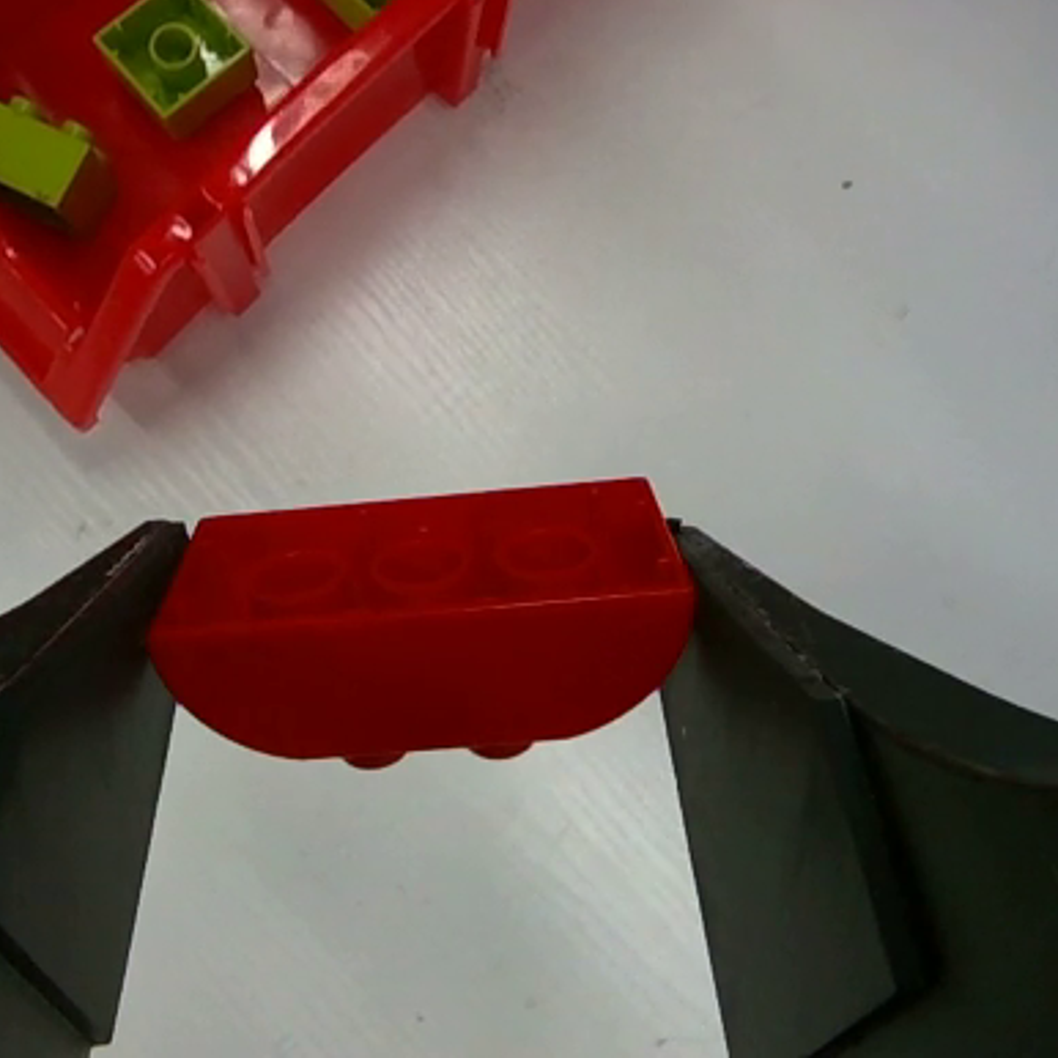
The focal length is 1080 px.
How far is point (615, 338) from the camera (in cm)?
31.0
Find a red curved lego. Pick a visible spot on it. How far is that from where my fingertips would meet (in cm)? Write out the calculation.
Where the fingertips would meet: at (416, 547), depth ≈ 14.9 cm
Red curved lego: at (500, 620), depth ≈ 12.1 cm
Forward = object depth - fingertip depth = 12.1 - 14.9 = -2.8 cm
Right of the fingertips ≈ 0.9 cm
Down from the fingertips ≈ 0.4 cm
Distance = sqrt(forward^2 + right^2 + down^2) = sqrt((-2.8)^2 + 0.9^2 + 0.4^2) = 3.0 cm
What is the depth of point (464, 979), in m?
0.278
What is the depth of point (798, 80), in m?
0.327
